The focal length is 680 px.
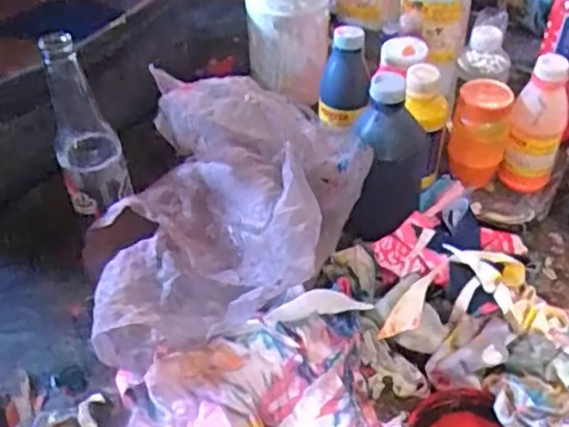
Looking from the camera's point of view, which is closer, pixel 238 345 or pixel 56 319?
pixel 238 345

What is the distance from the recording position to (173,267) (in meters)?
0.558

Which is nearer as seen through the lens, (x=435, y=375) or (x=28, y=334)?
(x=435, y=375)

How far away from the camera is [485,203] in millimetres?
732

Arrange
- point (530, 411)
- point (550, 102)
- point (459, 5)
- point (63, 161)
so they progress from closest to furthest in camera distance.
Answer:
point (530, 411) < point (63, 161) < point (550, 102) < point (459, 5)

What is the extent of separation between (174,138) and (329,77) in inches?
8.07

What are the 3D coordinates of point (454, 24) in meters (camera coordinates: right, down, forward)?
(0.202, -0.224, 0.802)

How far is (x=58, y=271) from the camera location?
67.3 centimetres

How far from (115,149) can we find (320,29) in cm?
31.3

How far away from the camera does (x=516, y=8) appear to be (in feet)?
3.410

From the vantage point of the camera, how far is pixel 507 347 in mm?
526

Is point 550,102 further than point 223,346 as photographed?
Yes

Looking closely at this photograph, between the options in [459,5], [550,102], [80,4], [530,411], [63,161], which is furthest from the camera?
[80,4]

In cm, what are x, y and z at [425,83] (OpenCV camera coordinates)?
(14.0, -12.8, 66.6)

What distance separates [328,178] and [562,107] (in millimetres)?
264

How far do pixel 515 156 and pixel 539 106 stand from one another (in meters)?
0.061

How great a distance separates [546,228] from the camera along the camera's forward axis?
694 mm

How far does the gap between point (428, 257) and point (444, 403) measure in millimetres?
123

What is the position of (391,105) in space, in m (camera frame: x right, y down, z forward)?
(0.093, -0.094, 0.589)

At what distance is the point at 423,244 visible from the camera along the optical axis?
576 millimetres

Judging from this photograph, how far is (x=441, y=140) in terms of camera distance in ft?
2.319

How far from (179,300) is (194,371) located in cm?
6.9

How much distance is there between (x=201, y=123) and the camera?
25.57 inches
